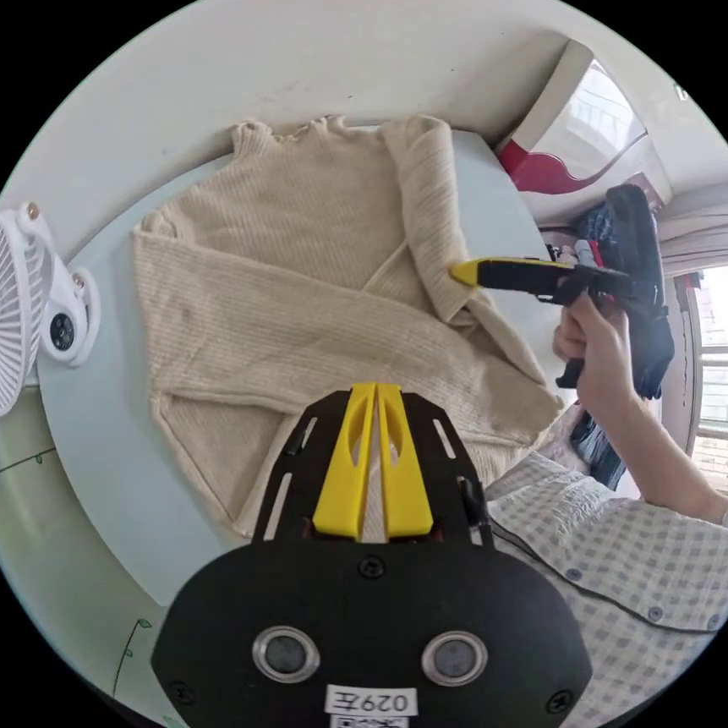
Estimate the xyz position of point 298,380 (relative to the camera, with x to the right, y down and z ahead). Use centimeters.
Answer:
(-5.9, 1.5, 21.2)

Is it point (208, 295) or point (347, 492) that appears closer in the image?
point (347, 492)

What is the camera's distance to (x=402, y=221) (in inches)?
9.58

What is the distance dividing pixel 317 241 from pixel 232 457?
0.232 meters

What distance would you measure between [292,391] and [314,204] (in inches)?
7.78

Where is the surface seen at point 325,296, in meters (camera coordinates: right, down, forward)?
(-0.036, -0.063, 0.216)

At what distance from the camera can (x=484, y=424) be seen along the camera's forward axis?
252mm

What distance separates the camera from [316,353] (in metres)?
0.217

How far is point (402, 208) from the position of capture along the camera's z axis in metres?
0.245

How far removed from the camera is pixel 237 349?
0.205 meters

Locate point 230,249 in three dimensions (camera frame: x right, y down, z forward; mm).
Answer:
(-135, -117, 207)

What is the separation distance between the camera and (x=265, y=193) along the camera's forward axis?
0.212 m

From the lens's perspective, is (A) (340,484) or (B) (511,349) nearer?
(A) (340,484)

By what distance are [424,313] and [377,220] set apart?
11.8 centimetres

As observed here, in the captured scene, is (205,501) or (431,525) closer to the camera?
(431,525)

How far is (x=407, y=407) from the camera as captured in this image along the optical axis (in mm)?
102

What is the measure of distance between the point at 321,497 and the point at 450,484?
0.135 ft

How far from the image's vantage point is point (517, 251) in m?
0.284

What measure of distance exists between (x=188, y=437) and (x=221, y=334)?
0.108 m

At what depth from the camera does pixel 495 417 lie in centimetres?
25.5

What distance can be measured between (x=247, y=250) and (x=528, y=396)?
1.195ft
